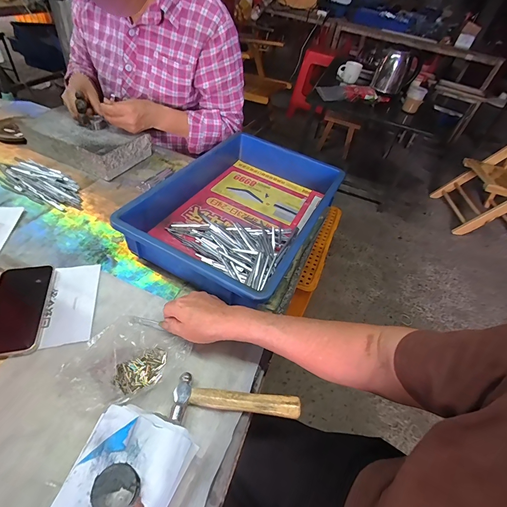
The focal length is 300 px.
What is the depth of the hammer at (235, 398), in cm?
38.3
